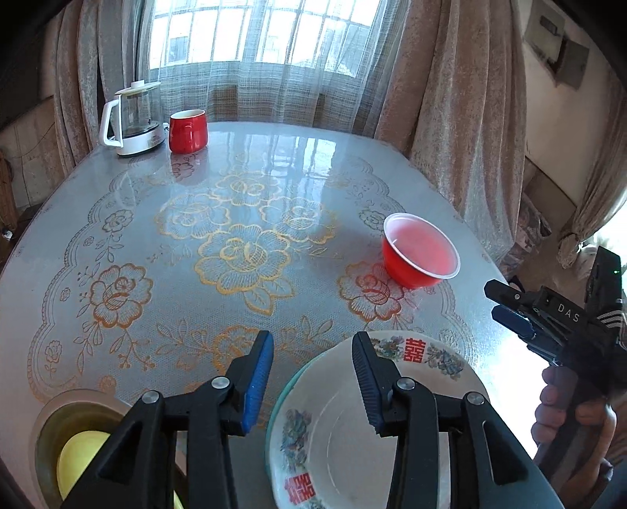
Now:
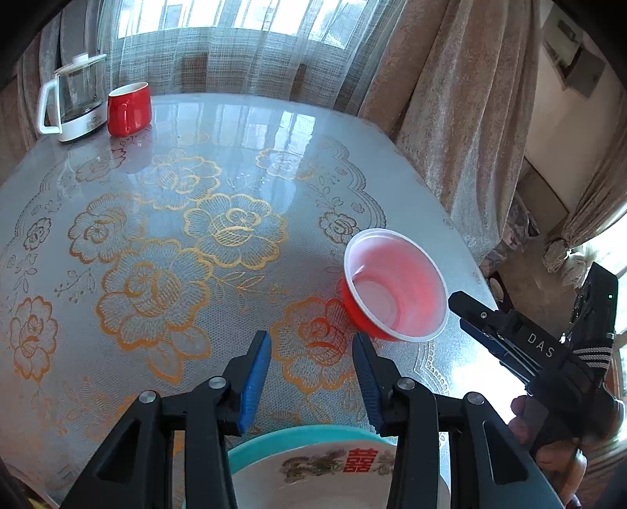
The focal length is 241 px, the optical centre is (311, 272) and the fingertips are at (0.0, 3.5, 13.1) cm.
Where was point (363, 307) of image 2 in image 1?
[405, 259]
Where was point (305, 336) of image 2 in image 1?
[361, 285]
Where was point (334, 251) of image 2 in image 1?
[373, 234]
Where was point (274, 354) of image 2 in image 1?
[340, 296]
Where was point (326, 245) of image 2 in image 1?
[366, 230]
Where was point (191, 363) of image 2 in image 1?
[280, 301]
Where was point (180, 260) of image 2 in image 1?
[263, 237]
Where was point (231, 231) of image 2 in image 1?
[298, 220]
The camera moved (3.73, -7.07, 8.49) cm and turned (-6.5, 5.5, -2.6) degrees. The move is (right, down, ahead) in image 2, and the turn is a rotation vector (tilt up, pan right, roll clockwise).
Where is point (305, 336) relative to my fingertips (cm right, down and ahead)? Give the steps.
Match in image 1: (361, 285)
Lens distortion: small
Corrected for the turn = (361, 285) rotated by (6.5, -5.5, 2.6) degrees = (337, 259)
Parallax in y = 259 − 336 = -77 px
Pixels from centre = 259 − 272 = -13 px
Depth = (focal length × move down − pixels from centre × move ahead) / parallax = (241 × (-7.07) − (-13) × 8.49) / (-77) = (-1703.87 − (-110.37)) / (-77) = -1593.5 / (-77) = 20.7 cm
Right of the camera = (x − centre x) × depth / focal length = (305 − 311) × 20.7 / 241 = -0.5 cm
Down from the camera = (y − centre y) × depth / focal length = (336 − 272) × 20.7 / 241 = 5.5 cm
From the fingertips = (right, down, depth) − fingertips = (-0.5, 5.5, 20.7) − (0.0, 3.5, 13.1) = (-0.5, 2.0, 7.6) cm
Would closing now pinch that exact spot? no
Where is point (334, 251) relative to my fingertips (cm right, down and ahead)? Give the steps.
Match in image 1: (373, 234)
Lens distortion: small
Corrected for the turn = (373, 234) rotated by (6.5, -5.5, 2.6) degrees = (352, 209)
Parallax in y = 209 − 251 = -42 px
Pixels from centre = 209 − 272 = -63 px
Depth = (focal length × move down − pixels from centre × move ahead) / parallax = (241 × (-7.07) − (-63) × 8.49) / (-42) = (-1703.87 − (-534.87)) / (-42) = -1169 / (-42) = 27.8 cm
Right of the camera = (x − centre x) × depth / focal length = (334 − 311) × 27.8 / 241 = 2.7 cm
Down from the camera = (y − centre y) × depth / focal length = (251 − 272) × 27.8 / 241 = -2.4 cm
From the fingertips = (right, down, depth) − fingertips = (2.7, -2.4, 27.8) − (0.0, 3.5, 13.1) = (2.7, -5.9, 14.7) cm
Would closing now pinch that exact spot? no
